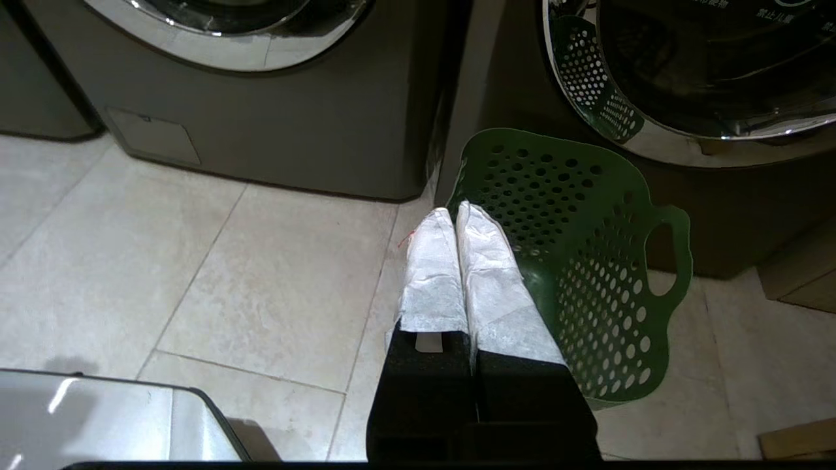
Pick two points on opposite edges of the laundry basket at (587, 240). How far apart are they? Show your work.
Physical size ≈ 36.4 cm
Opposite edges: (506, 128), (668, 351)
Size in the image = √((668 − 506)² + (351 − 128)²) = 276 px
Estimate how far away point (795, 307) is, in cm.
87.1
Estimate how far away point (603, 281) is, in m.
0.66
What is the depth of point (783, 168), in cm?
63.2
